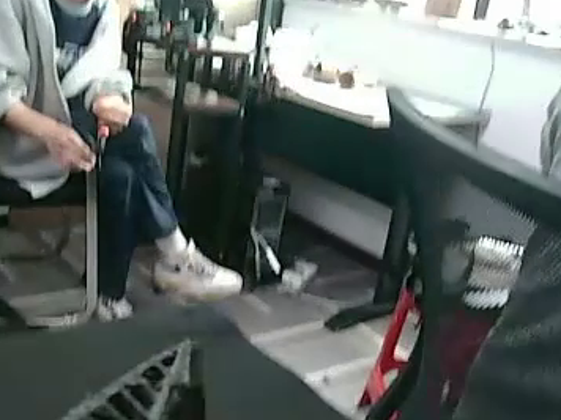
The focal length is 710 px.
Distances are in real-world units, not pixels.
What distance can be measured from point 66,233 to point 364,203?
1.081 metres

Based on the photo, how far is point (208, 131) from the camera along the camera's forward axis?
2.372 meters

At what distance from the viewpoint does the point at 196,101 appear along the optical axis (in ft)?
7.350

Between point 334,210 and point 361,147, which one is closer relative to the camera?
point 361,147

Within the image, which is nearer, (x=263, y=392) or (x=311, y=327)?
(x=263, y=392)

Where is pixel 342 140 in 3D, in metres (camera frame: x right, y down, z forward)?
(0.201, -0.224, 2.328)

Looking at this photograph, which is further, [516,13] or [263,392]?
[516,13]

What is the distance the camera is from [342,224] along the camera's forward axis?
9.067ft

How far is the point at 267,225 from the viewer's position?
2.523m

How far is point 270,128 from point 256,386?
6.476 feet

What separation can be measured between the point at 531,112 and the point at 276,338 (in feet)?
3.644

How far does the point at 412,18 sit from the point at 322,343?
1288 millimetres

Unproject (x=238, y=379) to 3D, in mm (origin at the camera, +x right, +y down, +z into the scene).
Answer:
(-35, 141, 589)

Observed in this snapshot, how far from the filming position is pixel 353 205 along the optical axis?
2.719m

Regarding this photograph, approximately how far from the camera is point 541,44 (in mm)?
2323

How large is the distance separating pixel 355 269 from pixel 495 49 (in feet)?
2.928

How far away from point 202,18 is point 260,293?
898mm

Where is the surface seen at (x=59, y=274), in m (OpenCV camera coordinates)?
(-0.665, 0.194, 2.122)

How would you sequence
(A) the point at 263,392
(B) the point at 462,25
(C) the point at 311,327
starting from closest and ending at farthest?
(A) the point at 263,392 < (C) the point at 311,327 < (B) the point at 462,25

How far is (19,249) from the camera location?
2.242m

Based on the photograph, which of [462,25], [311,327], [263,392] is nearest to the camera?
[263,392]

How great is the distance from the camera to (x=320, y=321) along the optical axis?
2.213 metres

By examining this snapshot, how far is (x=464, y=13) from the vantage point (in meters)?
2.590
